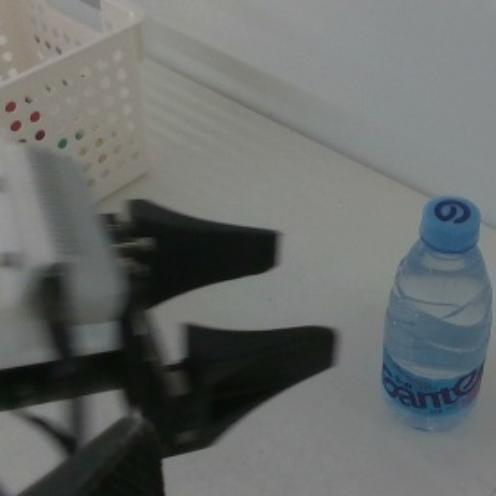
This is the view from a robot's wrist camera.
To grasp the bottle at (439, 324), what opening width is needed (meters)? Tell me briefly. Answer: Maybe 0.059 m.
